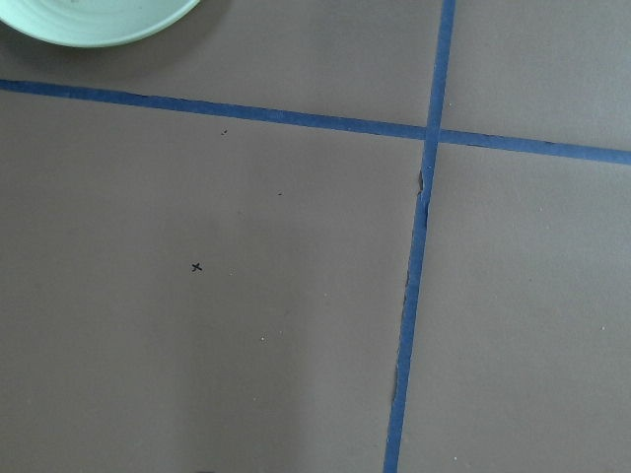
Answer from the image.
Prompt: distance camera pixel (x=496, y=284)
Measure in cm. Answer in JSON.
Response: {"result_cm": 34.6}

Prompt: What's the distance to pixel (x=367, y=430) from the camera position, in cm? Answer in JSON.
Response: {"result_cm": 34.5}

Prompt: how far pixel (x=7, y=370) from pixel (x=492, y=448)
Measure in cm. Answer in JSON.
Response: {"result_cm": 37.9}

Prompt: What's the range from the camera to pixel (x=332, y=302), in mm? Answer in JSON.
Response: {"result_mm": 349}

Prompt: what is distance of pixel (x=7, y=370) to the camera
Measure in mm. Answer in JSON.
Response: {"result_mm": 356}

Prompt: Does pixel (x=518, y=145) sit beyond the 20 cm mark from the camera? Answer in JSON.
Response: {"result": true}

